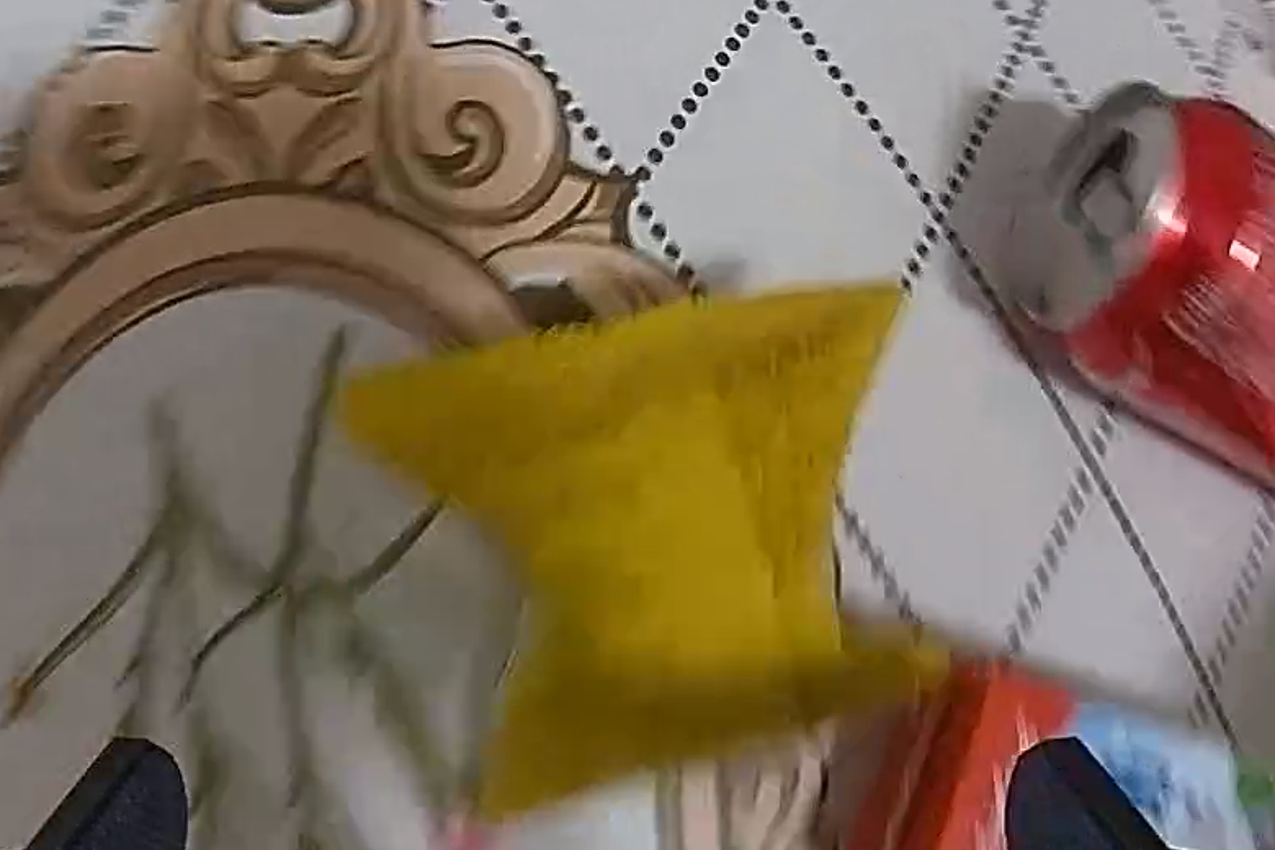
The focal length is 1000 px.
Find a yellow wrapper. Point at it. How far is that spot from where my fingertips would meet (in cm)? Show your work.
Where the fingertips would meet: at (593, 713), depth ~ 13.1 cm
Yellow wrapper: at (667, 522), depth ~ 14.7 cm
Ahead = object depth - fingertip depth = 14.7 - 13.1 = 1.6 cm
Right of the fingertips ~ 1.1 cm
Down from the fingertips ~ -2.5 cm
Straight-line distance = sqrt(ahead**2 + right**2 + down**2) = sqrt(1.6**2 + 1.1**2 + (-2.5)**2) = 3.2 cm
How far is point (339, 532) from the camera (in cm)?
13.9
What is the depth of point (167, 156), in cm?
14.1
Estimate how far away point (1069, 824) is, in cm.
9.2
